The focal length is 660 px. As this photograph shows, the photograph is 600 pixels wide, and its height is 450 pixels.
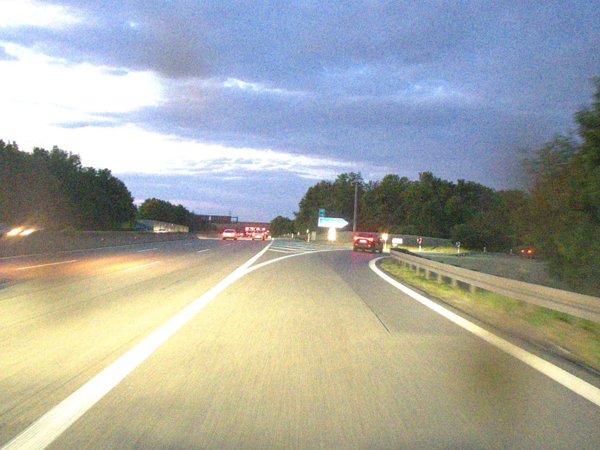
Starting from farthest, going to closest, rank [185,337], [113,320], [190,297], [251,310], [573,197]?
[573,197], [190,297], [251,310], [113,320], [185,337]

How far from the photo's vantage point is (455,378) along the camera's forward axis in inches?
268

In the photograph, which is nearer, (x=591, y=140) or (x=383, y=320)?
(x=383, y=320)

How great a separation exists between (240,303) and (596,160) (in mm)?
11865

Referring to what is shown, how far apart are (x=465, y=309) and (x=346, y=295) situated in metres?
2.98

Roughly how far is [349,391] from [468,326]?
4930 millimetres

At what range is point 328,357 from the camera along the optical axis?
781cm

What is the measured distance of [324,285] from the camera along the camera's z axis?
1773 centimetres

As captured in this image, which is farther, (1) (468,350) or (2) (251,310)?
(2) (251,310)

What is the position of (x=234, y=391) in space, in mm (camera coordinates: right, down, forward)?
(-598, 1460, 6113)

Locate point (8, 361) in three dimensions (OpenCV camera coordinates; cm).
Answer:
(-324, 144, 745)

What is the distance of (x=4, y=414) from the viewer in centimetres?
545

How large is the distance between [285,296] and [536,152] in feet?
34.9

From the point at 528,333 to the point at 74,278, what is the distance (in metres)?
13.4

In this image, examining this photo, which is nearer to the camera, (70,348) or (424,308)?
(70,348)

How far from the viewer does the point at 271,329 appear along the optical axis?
9.87 metres

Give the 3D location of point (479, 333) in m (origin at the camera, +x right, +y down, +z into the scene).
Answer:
(2.73, 1.57, 9.99)

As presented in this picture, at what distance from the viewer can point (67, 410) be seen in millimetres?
5495

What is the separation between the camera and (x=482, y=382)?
6553mm

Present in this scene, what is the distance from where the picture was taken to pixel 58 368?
23.7ft

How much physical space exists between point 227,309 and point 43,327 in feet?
11.4

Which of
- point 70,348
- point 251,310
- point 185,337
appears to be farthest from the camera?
point 251,310

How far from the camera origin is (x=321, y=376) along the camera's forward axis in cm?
677
